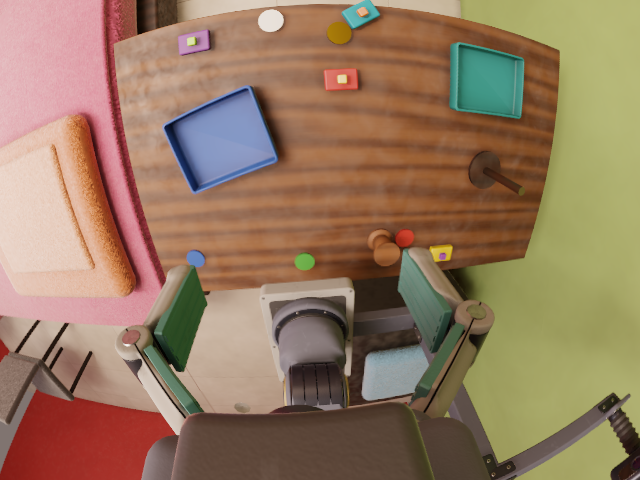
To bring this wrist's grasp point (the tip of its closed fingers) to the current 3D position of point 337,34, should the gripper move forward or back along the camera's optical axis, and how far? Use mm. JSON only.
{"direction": "forward", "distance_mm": 288}

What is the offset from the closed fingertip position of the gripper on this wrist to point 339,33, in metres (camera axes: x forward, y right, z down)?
(0.287, 0.044, -0.382)

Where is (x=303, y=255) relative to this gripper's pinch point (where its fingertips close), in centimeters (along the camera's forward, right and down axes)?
(50.5, -2.7, 1.6)

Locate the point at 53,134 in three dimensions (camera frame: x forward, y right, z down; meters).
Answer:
(0.596, -0.839, -0.332)

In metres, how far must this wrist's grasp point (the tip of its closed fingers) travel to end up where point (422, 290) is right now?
0.056

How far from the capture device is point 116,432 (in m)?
2.111

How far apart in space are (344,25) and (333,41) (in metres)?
0.038

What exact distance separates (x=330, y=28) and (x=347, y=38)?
0.116 ft

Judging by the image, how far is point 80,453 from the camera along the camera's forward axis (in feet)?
5.744

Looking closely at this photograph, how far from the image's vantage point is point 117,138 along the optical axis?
751 mm

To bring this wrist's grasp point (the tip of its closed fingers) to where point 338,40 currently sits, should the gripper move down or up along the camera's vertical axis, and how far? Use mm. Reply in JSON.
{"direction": "up", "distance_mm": 370}

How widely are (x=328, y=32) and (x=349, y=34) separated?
1.48 inches

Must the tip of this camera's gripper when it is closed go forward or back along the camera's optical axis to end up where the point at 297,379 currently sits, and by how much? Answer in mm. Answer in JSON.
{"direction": "forward", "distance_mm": 213}

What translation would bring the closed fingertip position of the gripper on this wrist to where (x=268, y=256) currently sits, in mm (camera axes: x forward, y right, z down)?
(506, -106, 19)

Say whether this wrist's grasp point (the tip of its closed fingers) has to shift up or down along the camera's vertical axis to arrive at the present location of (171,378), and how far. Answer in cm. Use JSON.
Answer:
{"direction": "down", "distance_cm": 2.3}

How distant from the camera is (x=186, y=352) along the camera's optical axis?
0.341ft

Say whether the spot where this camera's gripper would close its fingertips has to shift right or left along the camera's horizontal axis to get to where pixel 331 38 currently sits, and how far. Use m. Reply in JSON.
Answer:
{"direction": "right", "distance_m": 0.029}

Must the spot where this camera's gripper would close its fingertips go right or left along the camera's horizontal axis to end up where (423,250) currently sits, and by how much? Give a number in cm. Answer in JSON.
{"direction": "right", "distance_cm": 5.7}

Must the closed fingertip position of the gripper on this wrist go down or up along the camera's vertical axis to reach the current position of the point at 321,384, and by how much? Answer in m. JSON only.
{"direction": "down", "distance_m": 0.169}

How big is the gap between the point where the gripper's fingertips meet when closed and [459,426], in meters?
0.099
